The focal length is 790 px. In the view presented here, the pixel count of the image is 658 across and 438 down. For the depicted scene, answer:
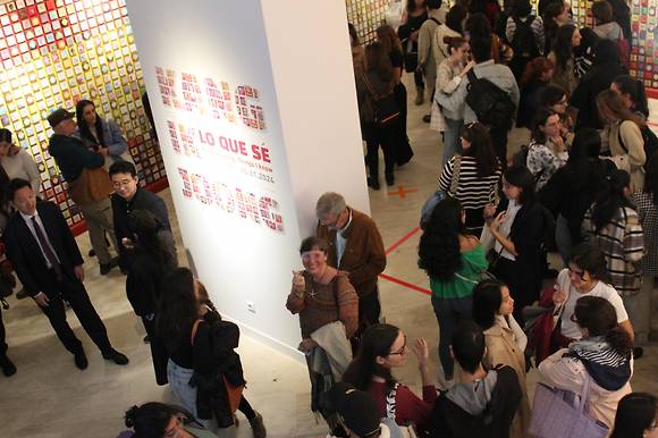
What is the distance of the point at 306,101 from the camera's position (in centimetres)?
558

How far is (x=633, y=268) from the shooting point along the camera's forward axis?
5.50m

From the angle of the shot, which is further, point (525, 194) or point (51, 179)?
point (51, 179)

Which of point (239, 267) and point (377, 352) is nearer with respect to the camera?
point (377, 352)

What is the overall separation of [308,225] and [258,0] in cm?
168

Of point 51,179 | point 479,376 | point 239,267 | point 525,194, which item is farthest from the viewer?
point 51,179

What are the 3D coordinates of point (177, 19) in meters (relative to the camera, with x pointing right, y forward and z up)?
(-1.11, 5.83, 1.46)

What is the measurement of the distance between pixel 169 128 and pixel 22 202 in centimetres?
129

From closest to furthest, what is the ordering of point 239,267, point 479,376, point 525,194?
point 479,376 → point 525,194 → point 239,267

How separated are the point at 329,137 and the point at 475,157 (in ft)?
3.95

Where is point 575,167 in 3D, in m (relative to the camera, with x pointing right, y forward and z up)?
(1.84, 5.89, 0.38)

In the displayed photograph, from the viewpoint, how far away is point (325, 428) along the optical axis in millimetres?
5869

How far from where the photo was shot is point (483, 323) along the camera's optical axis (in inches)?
184

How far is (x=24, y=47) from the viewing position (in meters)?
8.45

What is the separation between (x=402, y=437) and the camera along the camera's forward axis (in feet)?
12.5

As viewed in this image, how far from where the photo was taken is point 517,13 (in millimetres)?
8997

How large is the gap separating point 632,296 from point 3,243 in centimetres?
486

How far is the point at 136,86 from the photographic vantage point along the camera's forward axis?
9.60 metres

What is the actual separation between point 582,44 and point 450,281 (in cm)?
435

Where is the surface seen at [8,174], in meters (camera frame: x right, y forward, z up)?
(-3.06, 7.61, 0.43)

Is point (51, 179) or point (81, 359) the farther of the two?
point (51, 179)

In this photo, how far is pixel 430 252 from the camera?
516 centimetres

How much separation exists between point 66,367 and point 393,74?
440 centimetres
